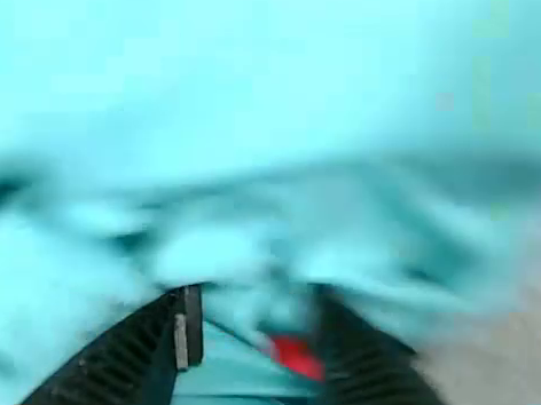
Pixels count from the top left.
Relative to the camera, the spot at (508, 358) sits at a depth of 214 mm.
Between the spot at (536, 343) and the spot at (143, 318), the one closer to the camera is the spot at (143, 318).
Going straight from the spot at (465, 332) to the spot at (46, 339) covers 156 mm.
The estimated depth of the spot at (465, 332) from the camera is 211 mm.
